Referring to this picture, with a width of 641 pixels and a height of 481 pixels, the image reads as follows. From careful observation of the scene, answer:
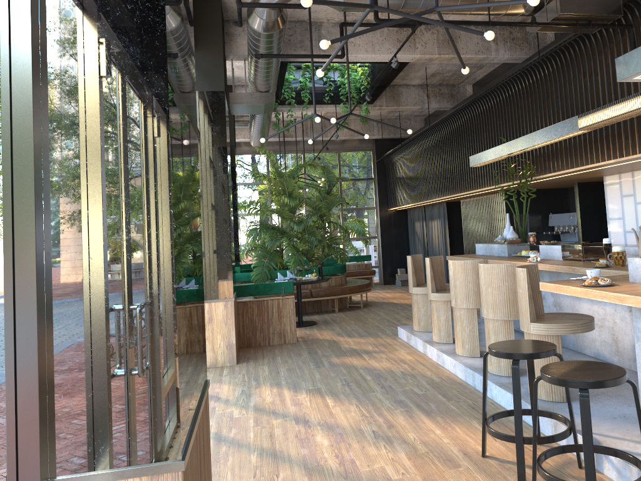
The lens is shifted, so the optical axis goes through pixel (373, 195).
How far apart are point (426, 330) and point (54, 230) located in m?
5.85

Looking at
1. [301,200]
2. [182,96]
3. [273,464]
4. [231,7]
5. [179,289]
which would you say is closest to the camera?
[179,289]

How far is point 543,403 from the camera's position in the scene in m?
4.02

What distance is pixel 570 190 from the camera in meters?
9.68

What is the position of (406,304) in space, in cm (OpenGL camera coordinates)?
(65, -213, -1090)

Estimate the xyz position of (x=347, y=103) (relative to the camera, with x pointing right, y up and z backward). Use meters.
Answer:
(-0.51, 1.76, -10.59)

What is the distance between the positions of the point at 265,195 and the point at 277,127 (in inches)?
191

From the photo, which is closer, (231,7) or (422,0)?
(422,0)

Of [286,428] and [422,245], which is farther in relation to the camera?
[422,245]

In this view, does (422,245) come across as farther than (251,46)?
Yes

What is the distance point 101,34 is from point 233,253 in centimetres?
577

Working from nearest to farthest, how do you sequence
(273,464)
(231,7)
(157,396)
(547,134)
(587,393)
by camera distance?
(157,396)
(587,393)
(273,464)
(547,134)
(231,7)

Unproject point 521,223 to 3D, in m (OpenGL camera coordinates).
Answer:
(1.93, -0.36, -7.25)

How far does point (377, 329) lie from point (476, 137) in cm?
353

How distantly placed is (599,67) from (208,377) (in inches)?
211

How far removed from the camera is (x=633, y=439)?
129 inches

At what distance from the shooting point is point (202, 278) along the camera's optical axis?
2734mm

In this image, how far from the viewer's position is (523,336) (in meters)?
6.44

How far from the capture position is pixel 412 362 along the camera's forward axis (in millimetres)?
6135

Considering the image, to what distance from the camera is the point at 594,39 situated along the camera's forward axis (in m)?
5.98

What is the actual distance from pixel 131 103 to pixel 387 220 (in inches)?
535

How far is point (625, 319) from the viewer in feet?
15.8

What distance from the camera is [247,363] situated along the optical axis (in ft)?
21.6
